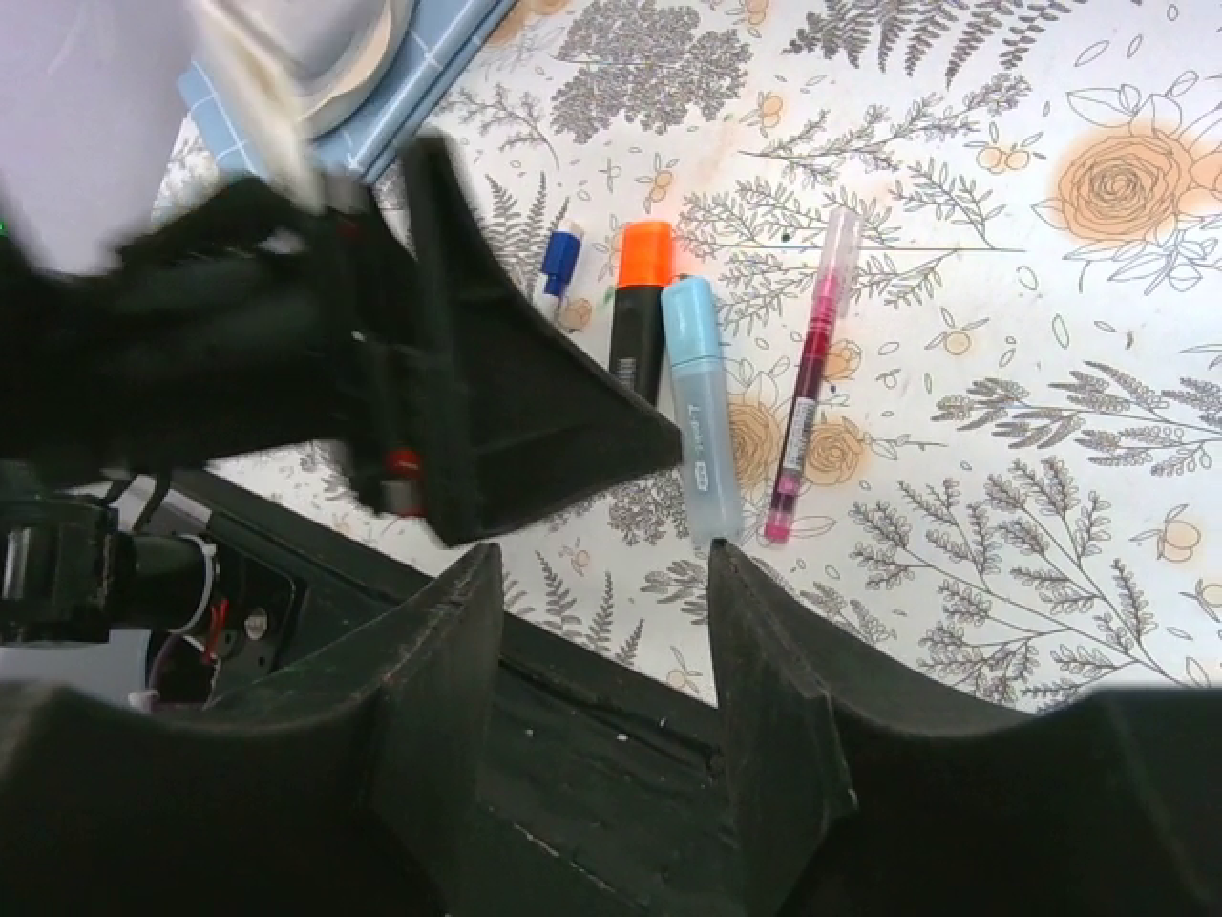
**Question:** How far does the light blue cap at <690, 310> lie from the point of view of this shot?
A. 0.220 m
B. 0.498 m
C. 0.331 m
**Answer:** C

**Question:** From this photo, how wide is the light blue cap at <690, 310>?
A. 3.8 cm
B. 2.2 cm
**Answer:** B

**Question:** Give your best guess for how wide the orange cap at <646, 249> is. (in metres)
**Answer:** 0.025 m

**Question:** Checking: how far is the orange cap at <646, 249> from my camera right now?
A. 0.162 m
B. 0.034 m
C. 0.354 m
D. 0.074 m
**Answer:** C

